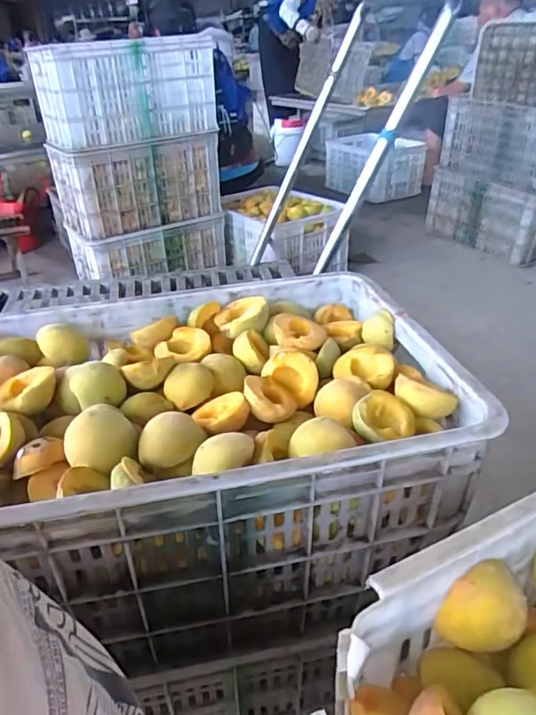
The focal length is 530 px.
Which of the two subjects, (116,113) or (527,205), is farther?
(527,205)

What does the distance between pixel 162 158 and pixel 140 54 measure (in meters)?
0.302

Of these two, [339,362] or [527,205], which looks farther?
[527,205]

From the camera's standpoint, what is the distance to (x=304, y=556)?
1.607 ft

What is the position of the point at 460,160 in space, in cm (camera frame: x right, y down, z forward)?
(79.9, -82.0, 231.4)

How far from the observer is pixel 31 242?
258.5 cm

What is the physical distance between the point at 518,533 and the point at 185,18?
2223 mm

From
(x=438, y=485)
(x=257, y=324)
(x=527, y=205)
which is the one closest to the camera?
(x=438, y=485)

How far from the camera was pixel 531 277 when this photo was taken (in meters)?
2.089

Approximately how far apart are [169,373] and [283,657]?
344 mm

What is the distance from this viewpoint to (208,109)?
5.679 feet

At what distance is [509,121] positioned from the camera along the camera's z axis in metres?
2.071

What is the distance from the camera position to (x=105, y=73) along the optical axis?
1.499 m

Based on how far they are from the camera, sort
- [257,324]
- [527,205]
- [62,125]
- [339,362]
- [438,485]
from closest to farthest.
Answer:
[438,485]
[339,362]
[257,324]
[62,125]
[527,205]

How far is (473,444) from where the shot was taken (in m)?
0.466

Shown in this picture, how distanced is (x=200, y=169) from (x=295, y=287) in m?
1.256

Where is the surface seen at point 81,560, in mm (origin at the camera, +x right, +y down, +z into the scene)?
(-159, 174, 431)

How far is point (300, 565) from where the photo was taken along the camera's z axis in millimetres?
515

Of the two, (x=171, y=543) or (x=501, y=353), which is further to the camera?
(x=501, y=353)

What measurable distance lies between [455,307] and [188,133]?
1218 millimetres

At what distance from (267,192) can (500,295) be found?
98.2 cm

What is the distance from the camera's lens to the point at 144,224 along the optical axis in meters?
1.848

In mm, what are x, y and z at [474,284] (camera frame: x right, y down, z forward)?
(828, -292, 2213)
